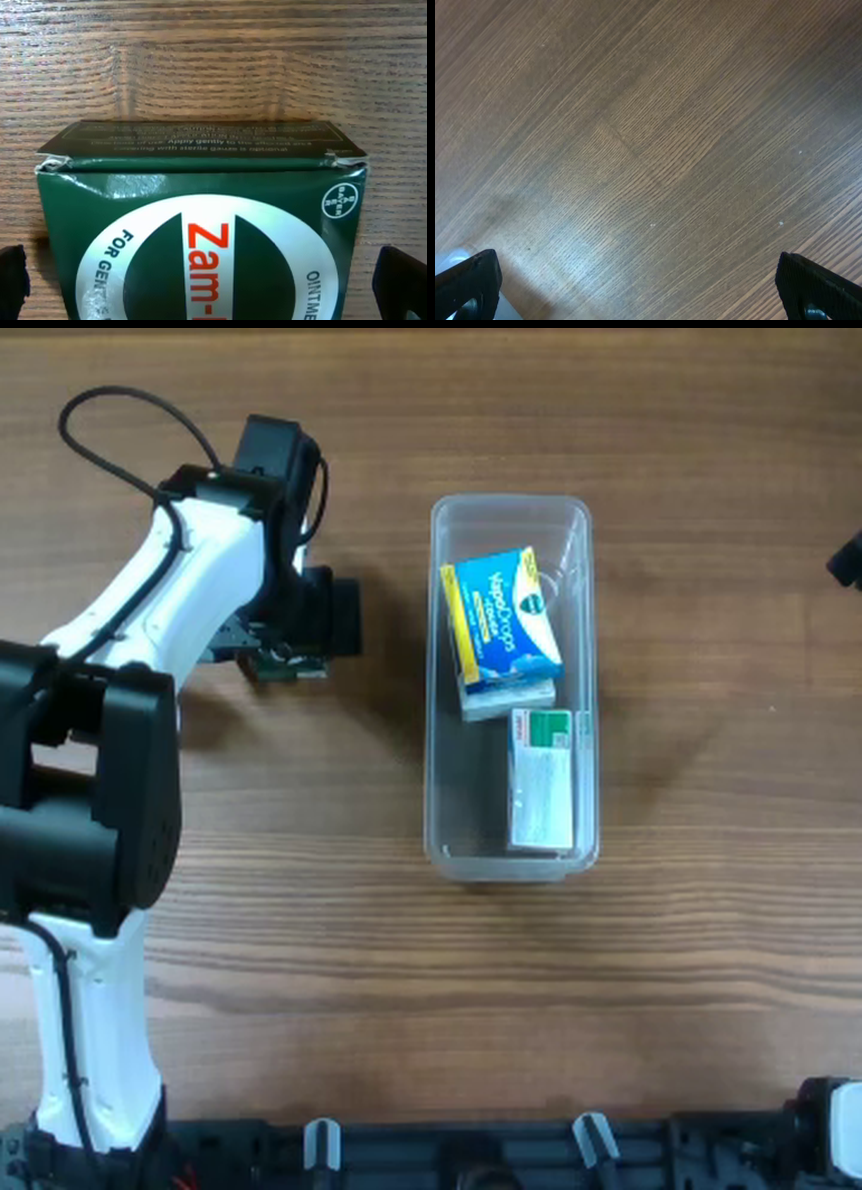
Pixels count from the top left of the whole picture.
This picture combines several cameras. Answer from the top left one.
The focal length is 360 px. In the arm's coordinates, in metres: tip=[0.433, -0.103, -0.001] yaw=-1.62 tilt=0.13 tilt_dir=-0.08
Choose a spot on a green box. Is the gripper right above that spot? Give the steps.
Green box: pixel (202, 236)
Spot straight below the gripper: (201, 264)
Gap right in the image ≈ 0.001 m
Gap up in the image ≈ 0.020 m
Image right, in the arm's axes = (cos(yaw), sin(yaw)) = (cos(-1.62), sin(-1.62)) = (-0.049, -0.999)
Image up, in the arm's axes = (-sin(yaw), cos(yaw)) = (0.999, -0.049)
Move = gap right × image right + gap up × image up = 0.001 × (-0.049, -0.999) + 0.020 × (0.999, -0.049) = (0.020, -0.002) m
Goal = tip + move = (0.433, -0.103) + (0.020, -0.002) = (0.453, -0.105) m
Distance to move = √(0.020² + (-0.002)²) = 0.02010 m
Lined up (within 0.02 m)? 0.02010 ≥ 0.02, so no
